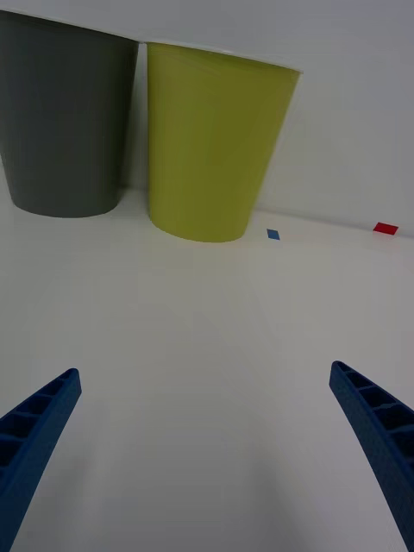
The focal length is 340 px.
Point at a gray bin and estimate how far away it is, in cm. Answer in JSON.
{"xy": [64, 109], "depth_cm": 39.7}
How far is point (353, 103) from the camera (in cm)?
54.7
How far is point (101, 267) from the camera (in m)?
0.386
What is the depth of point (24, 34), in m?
0.345
